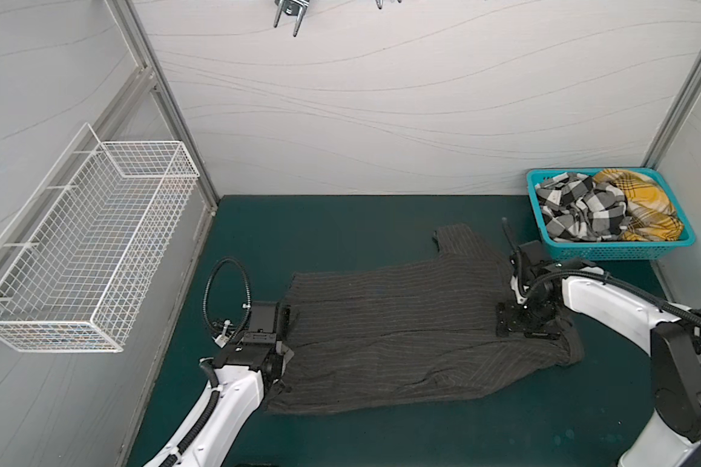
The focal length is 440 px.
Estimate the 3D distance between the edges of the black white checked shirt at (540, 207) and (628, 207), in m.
0.20
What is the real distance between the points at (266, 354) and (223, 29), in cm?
68.6
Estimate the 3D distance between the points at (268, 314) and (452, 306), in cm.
46.0
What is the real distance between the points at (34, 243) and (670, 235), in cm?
121.7
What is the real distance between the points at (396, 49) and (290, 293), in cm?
58.9
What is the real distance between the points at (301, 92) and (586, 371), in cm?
88.3
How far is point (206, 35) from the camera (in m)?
0.92
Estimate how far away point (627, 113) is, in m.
1.07
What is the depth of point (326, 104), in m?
1.05
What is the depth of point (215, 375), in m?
0.57
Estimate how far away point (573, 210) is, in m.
1.12
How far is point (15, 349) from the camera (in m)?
0.60
